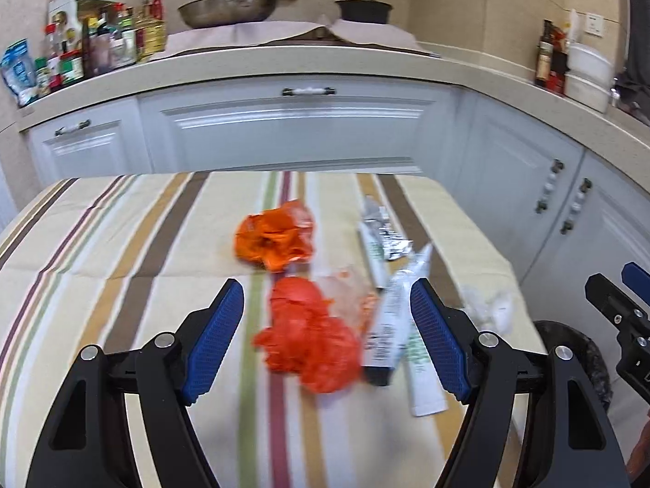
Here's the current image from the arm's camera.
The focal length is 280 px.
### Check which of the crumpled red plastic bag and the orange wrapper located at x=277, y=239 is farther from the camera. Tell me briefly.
The orange wrapper sits farther back.

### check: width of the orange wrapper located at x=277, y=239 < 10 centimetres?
Yes

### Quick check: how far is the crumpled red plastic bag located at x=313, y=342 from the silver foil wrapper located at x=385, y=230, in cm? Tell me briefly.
My estimate is 16.0 centimetres.

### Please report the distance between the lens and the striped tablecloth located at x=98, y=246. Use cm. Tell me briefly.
That's 26.1 centimetres.

